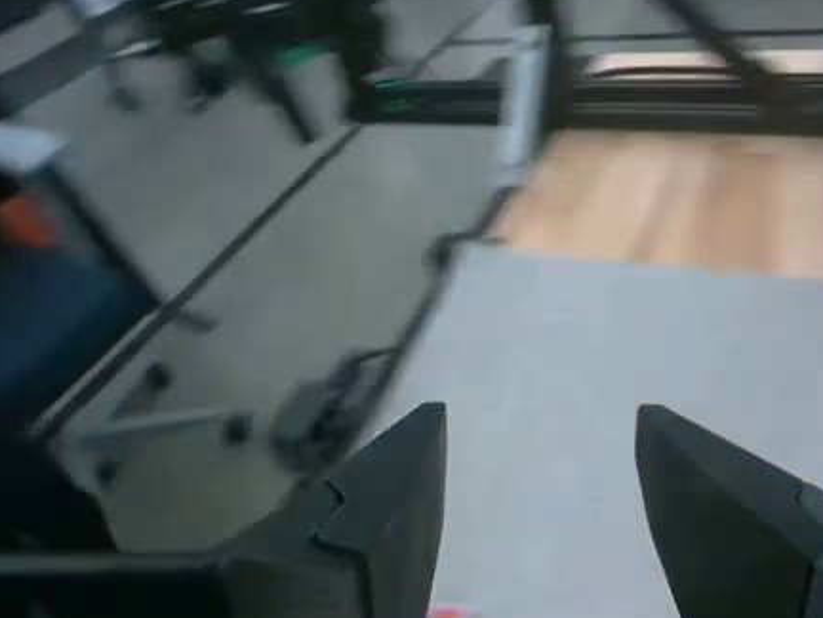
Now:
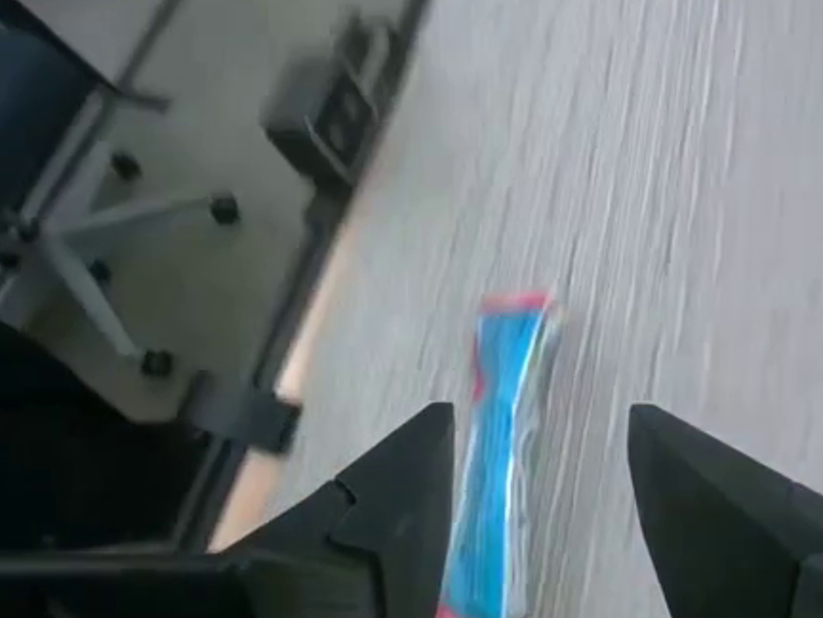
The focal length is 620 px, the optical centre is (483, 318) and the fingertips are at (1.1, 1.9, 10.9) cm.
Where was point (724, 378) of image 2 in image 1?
out of view
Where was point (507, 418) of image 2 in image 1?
out of view
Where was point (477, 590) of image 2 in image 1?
out of view
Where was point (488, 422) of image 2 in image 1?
out of view
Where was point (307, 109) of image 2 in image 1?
[300, 421]
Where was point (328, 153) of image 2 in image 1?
[312, 456]
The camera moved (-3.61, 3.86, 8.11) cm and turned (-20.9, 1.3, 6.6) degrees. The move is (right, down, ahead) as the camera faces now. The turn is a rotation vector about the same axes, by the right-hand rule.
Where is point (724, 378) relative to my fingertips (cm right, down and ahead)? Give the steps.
In image 1: out of view, so can't triangulate
Estimated depth ≈ 24.4 cm
Right of the camera = (x - centre x) · depth / focal length = (724 - 483) · 24.4 / 620 = 9.5 cm
Down from the camera = (y - centre y) · depth / focal length = (378 - 318) · 24.4 / 620 = 2.4 cm
From the fingertips = (right, down, depth) - fingertips = (9.5, 2.4, 24.4) - (1.1, 1.9, 10.9) = (8.4, 0.5, 13.5) cm
Between the fingers? no
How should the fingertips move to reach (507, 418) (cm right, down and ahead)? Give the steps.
In image 1: out of view, so can't triangulate
Estimated depth ≈ 23.3 cm
Right of the camera = (x - centre x) · depth / focal length = (507 - 483) · 23.3 / 620 = 0.9 cm
Down from the camera = (y - centre y) · depth / focal length = (418 - 318) · 23.3 / 620 = 3.8 cm
From the fingertips = (right, down, depth) - fingertips = (0.9, 3.8, 23.3) - (1.1, 1.9, 10.9) = (-0.2, 1.9, 12.4) cm
Between the fingers? no
